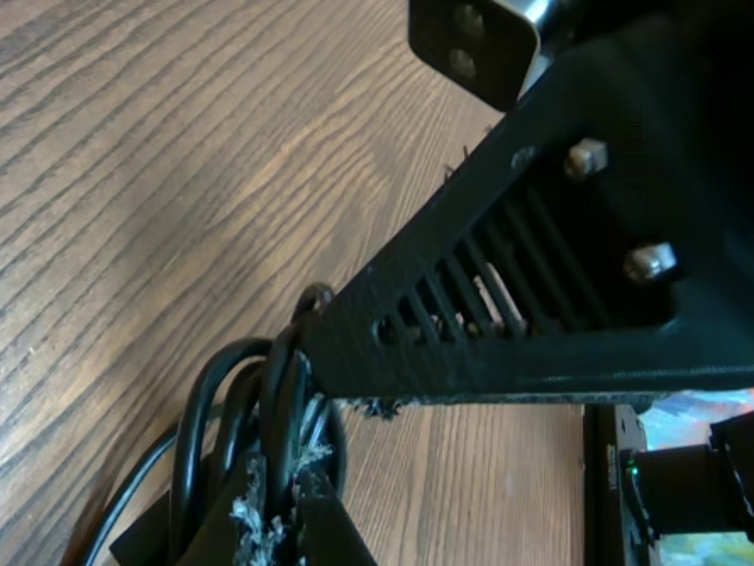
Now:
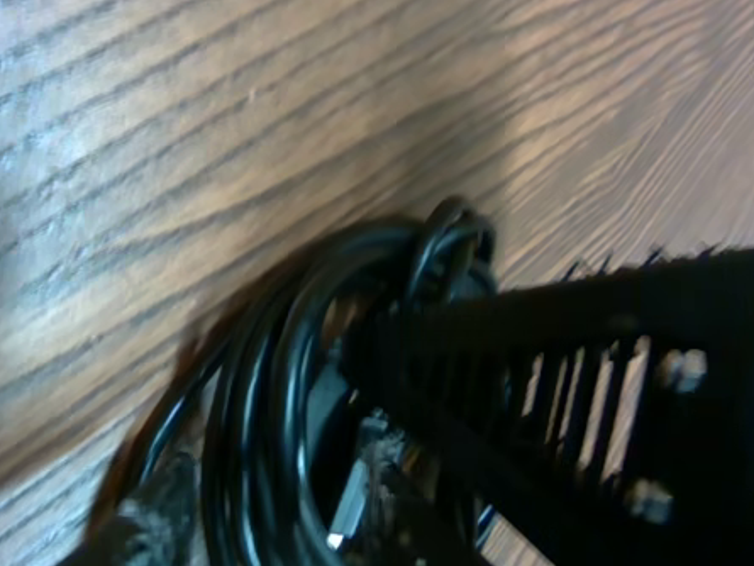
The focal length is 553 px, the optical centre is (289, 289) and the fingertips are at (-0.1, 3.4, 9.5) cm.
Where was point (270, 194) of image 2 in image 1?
[68, 411]
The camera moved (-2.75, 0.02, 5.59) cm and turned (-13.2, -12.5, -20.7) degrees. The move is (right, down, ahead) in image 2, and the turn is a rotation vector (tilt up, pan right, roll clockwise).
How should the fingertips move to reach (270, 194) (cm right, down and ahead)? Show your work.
Same point in image 1: (68, 411)
Lens distortion: small
Without the rotation = (68, 411) rotated by (13.2, 12.5, 20.7) degrees = (194, 222)
Disparity in x = 194 - 270 = -76 px
Pixels from centre = 194 - 289 = -95 px
Depth = (focal length * move right - pixels from centre * move ahead) / disparity = (553 * (-2.75) - (-95) * 5.59) / (-76) = (-1520.75 - (-531.05)) / (-76) = -989.7 / (-76) = 13.0 cm
Right of the camera = (x - centre x) * depth / focal length = (270 - 289) * 13.0 / 553 = -0.4 cm
Down from the camera = (y - centre y) * depth / focal length = (194 - 289) * 13.0 / 553 = -2.2 cm
Offset = (right, down, depth) - fingertips = (-0.4, -2.2, 13.0) - (-0.1, 3.4, 9.5) = (-0.3, -5.6, 3.5) cm
Would closing now pinch that exact spot? no
